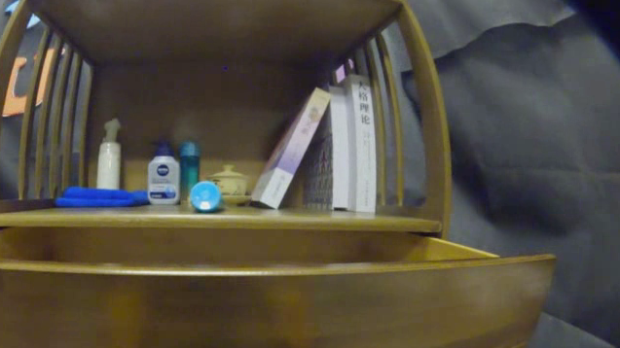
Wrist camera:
What's the as-the-crow-flies distance from the white spray bottle near <109, 155> to the brown wooden cabinet near <210, 13>? Round it. Don't use digits.
Answer:
Thirty-six centimetres.
What is the distance between the camera and the wide wooden drawer near <205, 326>? Round it. Don't use digits.
Answer:
Twelve centimetres.
Order the dark blue label near <163, 177> and pixel <270, 330> by distance to the camera: which is closest?
Answer:
Pixel <270, 330>.
What's the depth of pixel <80, 161> in this frame? Round it. Don't use digits.
Answer:
Fifty centimetres.
Distance, the folded blue cloth near <100, 196> to the wide wooden drawer near <205, 326>? Round it. Don't use digits.
Answer:
Forty-one centimetres.
the depth at the white spray bottle near <109, 155>? Round it. Don't use digits.
Answer:
Fifty-one centimetres.
